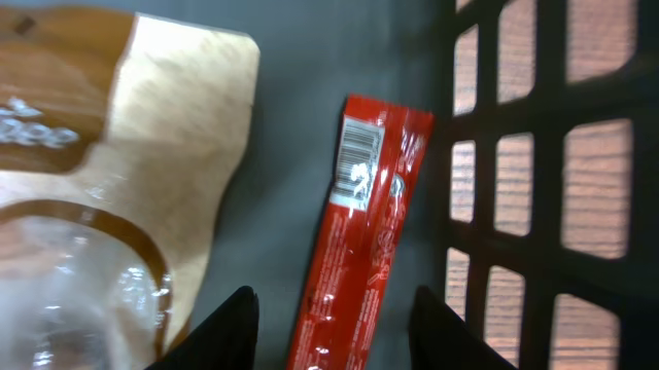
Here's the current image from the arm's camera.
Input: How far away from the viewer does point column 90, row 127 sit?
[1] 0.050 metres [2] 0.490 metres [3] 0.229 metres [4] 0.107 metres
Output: 4
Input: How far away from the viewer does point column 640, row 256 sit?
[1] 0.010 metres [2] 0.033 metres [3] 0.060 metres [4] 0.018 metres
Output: 3
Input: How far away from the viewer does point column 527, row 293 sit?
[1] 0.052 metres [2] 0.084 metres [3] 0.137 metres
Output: 2
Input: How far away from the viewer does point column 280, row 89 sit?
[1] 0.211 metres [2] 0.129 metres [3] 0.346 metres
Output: 2
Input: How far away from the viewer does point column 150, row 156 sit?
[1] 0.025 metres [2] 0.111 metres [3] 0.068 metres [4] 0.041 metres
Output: 2
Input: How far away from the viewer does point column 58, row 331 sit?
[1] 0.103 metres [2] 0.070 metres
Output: 1
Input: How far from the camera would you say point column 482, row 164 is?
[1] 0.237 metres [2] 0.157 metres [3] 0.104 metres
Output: 3
